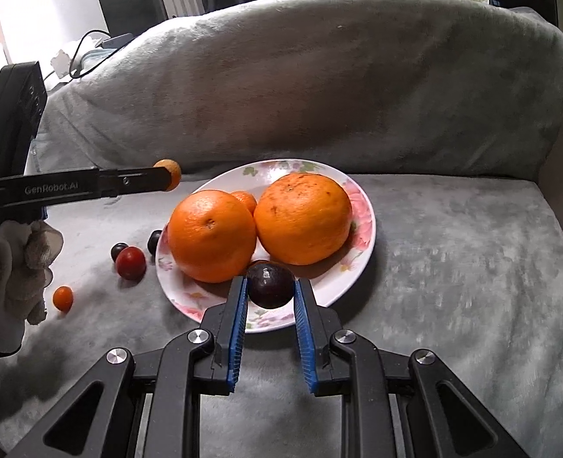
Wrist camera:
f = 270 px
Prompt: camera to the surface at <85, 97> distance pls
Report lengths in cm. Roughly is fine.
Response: 27 centimetres

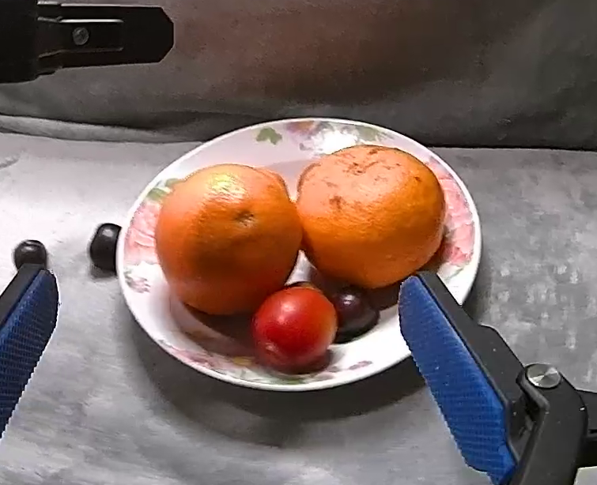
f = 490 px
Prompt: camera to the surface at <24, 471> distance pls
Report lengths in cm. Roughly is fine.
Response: 18 centimetres

